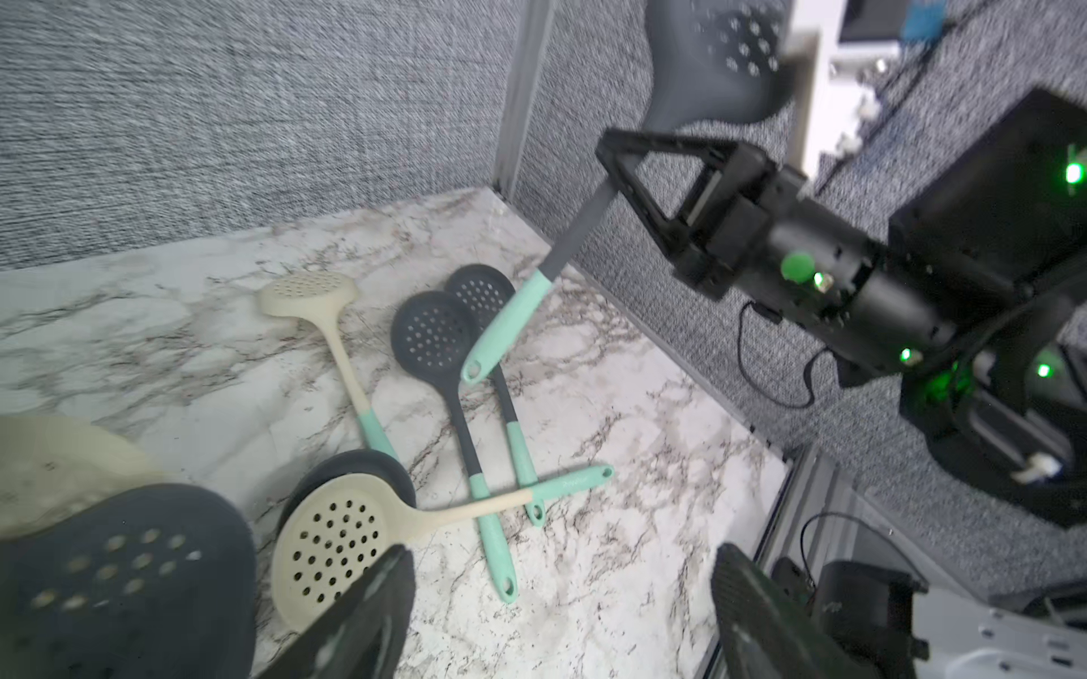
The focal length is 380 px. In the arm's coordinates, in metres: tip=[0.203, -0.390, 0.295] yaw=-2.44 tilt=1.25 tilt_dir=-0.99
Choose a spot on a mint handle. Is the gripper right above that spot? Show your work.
Mint handle: pixel (377, 434)
Where the gripper would land: (433, 674)
Offset right in the picture ≈ -0.089 m
Offset up in the picture ≈ 0.167 m
Picture right, in the arm's axes = (cos(yaw), sin(yaw)) = (cos(-2.44), sin(-2.44)) = (-0.764, -0.645)
Picture up, in the arm's axes = (-sin(yaw), cos(yaw)) = (0.645, -0.764)
Move = offset right · picture right + offset up · picture up = -0.089 · (-0.764, -0.645) + 0.167 · (0.645, -0.764) = (0.176, -0.070) m
Target = tip + move = (0.203, -0.390) + (0.176, -0.070) = (0.379, -0.460) m
Distance to move = √(0.176² + (-0.070)²) = 0.189 m
Lined up (within 0.02 m)? 0.189 ≥ 0.02, so no
